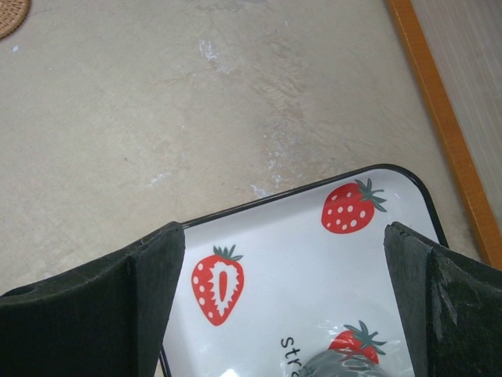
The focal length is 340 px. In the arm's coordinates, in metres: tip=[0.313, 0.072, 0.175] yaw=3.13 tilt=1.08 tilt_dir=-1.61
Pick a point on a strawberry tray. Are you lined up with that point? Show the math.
Strawberry tray: at (285, 294)
Spot straight below the gripper: (279, 243)
Gap right in the image: about 0.006 m
Gap up in the image: about -0.046 m
Image right, in the arm's axes = (cos(yaw), sin(yaw)) = (cos(3.13), sin(3.13)) = (-1.000, 0.012)
Image up, in the arm's axes = (-sin(yaw), cos(yaw)) = (-0.012, -1.000)
Move = gap right * image right + gap up * image up = 0.006 * (-1.000, 0.012) + (-0.046) * (-0.012, -1.000) = (-0.005, 0.046) m
Goal = tip + move = (0.313, 0.072) + (-0.005, 0.046) = (0.308, 0.118) m
Length of the move = sqrt((-0.005)^2 + 0.046^2) = 0.046 m
Lined up (within 0.02 m)? 0.046 >= 0.02, so no
